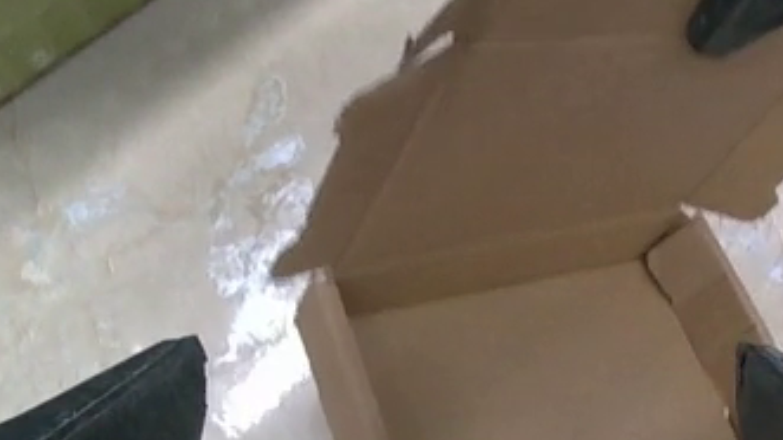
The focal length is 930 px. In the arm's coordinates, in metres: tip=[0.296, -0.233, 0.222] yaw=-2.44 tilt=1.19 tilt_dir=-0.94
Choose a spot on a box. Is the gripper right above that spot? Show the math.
Box: at (526, 320)
Where the gripper would land: (414, 426)
Error right in the image ≈ 0.034 m
Error up in the image ≈ 0.034 m
Image right, in the arm's axes = (cos(yaw), sin(yaw)) = (cos(-2.44), sin(-2.44)) = (-0.764, -0.645)
Image up, in the arm's axes = (-sin(yaw), cos(yaw)) = (0.645, -0.764)
Move = error right × image right + error up × image up = 0.034 × (-0.764, -0.645) + 0.034 × (0.645, -0.764) = (-0.004, -0.048) m
New position = tip + move = (0.296, -0.233) + (-0.004, -0.048) = (0.292, -0.281) m
Distance to move = √((-0.004)² + (-0.048)²) = 0.048 m
Lined up (within 0.02 m)? 0.048 ≥ 0.02, so no
